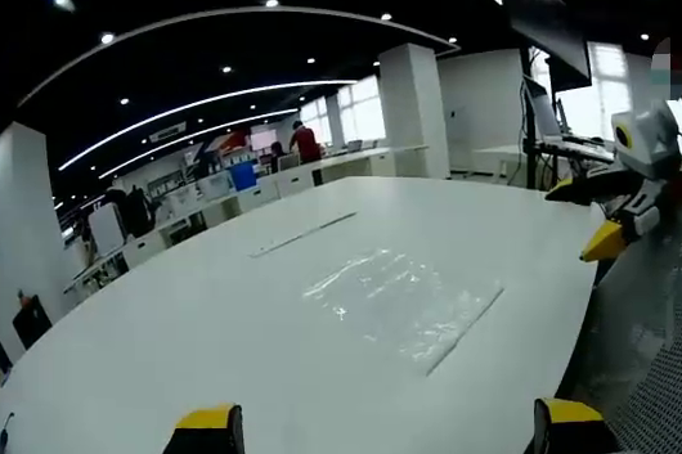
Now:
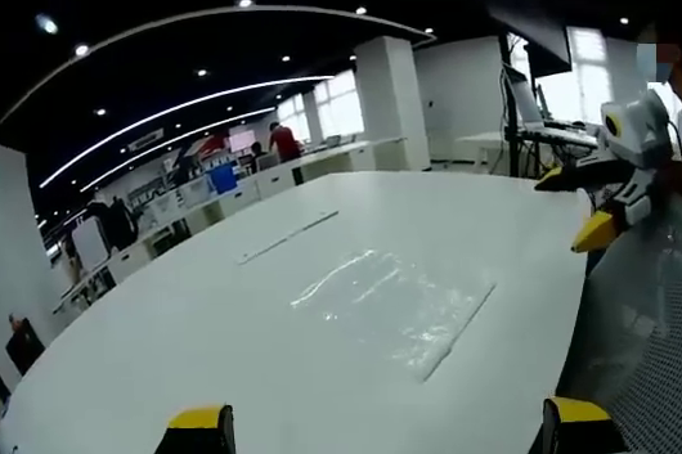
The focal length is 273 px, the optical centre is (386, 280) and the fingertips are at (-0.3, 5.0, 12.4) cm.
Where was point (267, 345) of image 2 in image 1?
[276, 336]
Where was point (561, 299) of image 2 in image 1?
[567, 305]
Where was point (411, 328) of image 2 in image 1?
[418, 325]
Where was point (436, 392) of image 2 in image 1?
[439, 388]
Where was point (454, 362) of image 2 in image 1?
[459, 358]
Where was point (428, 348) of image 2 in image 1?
[434, 343]
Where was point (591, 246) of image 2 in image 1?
[599, 255]
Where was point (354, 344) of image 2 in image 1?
[362, 337]
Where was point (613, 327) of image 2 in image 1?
[619, 338]
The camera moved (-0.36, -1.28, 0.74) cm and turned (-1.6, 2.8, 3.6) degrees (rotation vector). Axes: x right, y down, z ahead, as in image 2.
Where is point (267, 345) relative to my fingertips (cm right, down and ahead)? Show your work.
Match in image 1: (276, 336)
Lens distortion: too large to triangulate
Depth by eye ≈ 30.3 cm
Right of the camera ≈ -14.6 cm
Down from the camera ≈ 7.9 cm
From the fingertips = (right, down, depth) - fingertips = (-14.6, 7.9, 30.3) - (-0.3, 5.0, 12.4) = (-14.3, 2.9, 17.9) cm
Is that point where the fingertips would close? no
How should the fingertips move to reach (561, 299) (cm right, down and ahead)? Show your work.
Match in image 1: (567, 305)
Lens distortion: large, but it has little effect on this depth
Corrected for the turn = (567, 305) rotated by (1.6, -2.8, -3.6) degrees = (549, 286)
Disparity in y = 286 - 299 = -13 px
Pixels from centre = 286 - 280 = 6 px
Depth = (focal length * move down - pixels from centre * move ahead) / disparity = (273 * (-1.28) - 6 * 0.74) / (-13) = (-349.44 - 4.44) / (-13) = -353.88 / (-13) = 27.2 cm
Right of the camera ≈ 20.6 cm
Down from the camera ≈ 2.1 cm
From the fingertips = (right, down, depth) - fingertips = (20.6, 2.1, 27.2) - (-0.3, 5.0, 12.4) = (20.9, -2.9, 14.8) cm
Is that point where the fingertips would close? no
